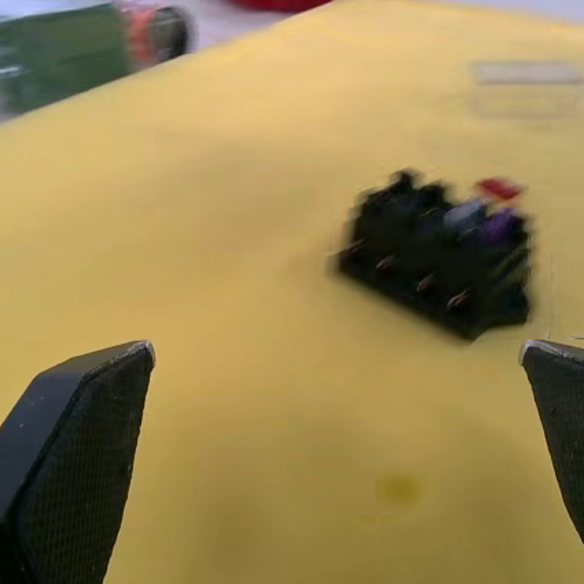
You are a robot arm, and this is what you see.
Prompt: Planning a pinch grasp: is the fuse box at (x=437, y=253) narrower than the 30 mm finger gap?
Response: no

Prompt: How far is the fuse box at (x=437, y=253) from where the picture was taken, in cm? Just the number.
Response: 18.8

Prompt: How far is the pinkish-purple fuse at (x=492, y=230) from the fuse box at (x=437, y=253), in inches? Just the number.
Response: 0.8

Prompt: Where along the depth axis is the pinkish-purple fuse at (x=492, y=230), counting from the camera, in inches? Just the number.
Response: 7.3

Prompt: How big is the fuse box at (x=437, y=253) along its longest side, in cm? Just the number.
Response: 6.8

